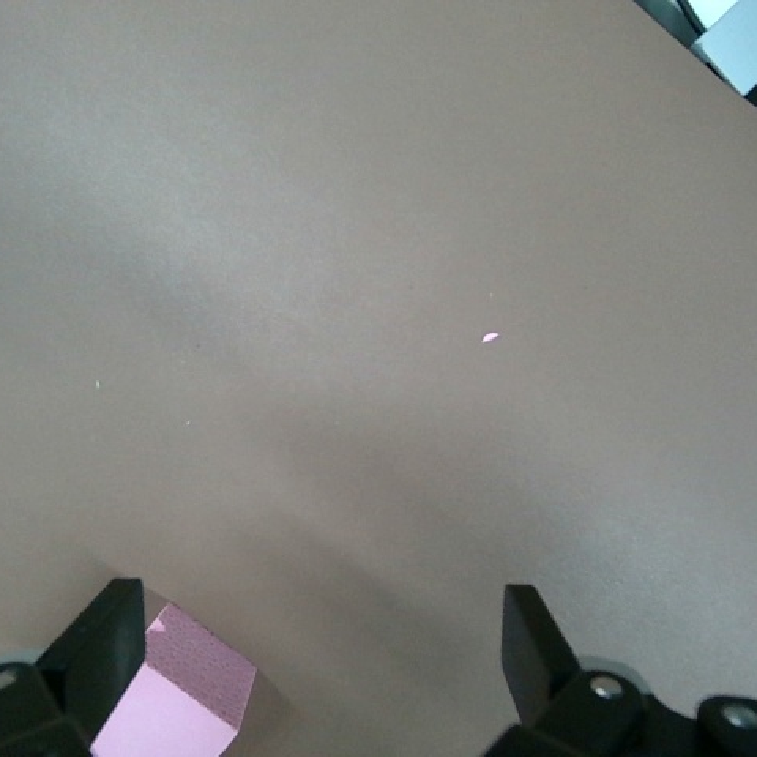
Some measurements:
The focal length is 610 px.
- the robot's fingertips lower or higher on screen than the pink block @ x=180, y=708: higher
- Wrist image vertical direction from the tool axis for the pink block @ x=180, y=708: down
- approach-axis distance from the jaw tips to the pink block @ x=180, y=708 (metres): 0.10
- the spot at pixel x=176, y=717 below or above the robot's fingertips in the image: below
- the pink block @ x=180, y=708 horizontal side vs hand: left
